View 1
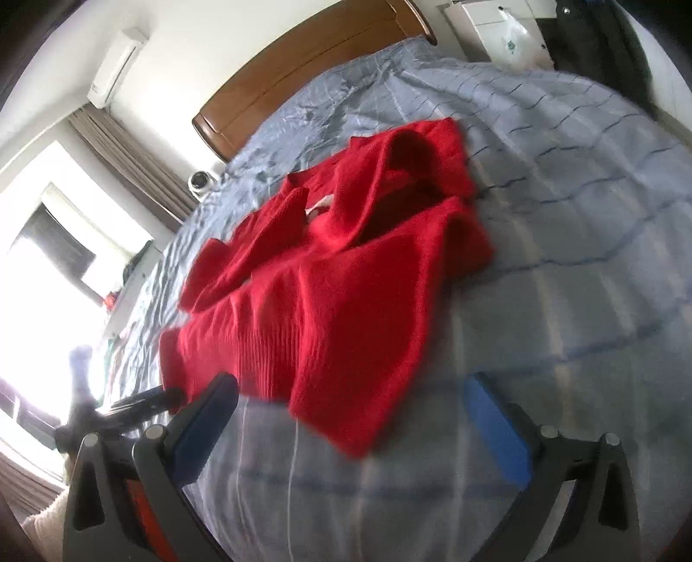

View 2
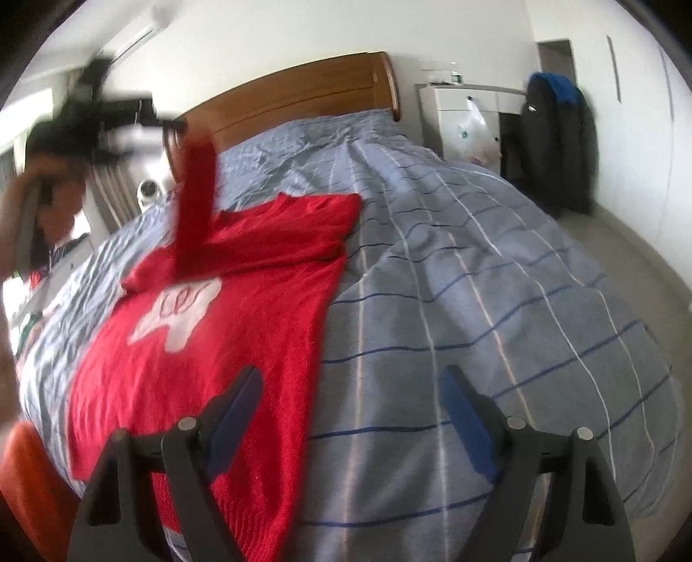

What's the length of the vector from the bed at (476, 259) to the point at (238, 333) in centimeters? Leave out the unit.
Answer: 20.9
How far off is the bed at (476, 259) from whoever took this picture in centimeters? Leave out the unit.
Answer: 20.9
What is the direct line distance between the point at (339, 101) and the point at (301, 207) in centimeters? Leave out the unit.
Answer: 150.2
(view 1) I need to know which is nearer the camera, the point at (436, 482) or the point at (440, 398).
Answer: point at (436, 482)
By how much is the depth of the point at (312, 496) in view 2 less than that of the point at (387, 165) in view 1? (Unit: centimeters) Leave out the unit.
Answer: 4.1
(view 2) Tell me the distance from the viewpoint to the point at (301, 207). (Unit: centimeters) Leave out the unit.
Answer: 40.5
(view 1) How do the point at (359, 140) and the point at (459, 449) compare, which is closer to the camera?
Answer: point at (459, 449)
